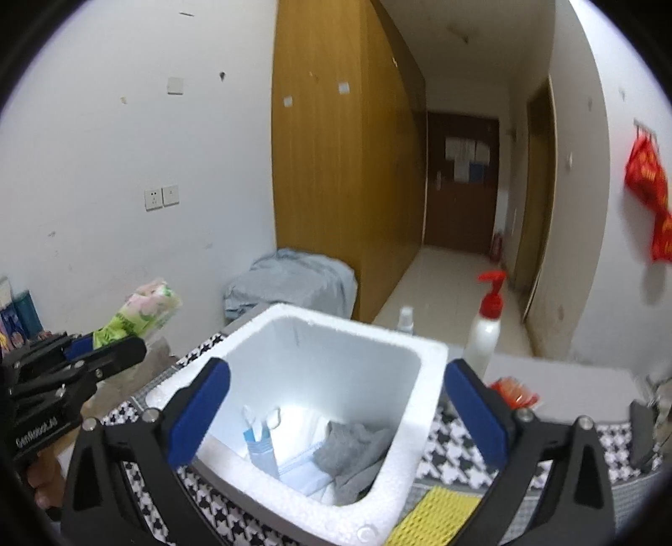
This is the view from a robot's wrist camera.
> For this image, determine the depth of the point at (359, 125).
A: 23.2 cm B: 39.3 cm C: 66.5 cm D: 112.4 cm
D
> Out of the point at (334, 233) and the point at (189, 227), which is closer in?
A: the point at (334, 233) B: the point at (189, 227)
B
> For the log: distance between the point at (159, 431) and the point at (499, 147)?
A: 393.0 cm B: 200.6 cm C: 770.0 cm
A
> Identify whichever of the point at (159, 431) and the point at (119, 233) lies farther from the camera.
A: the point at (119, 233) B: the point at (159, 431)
A
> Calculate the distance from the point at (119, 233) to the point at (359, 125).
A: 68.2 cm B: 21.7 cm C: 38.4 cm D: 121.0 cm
D
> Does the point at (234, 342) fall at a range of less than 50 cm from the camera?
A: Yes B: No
A
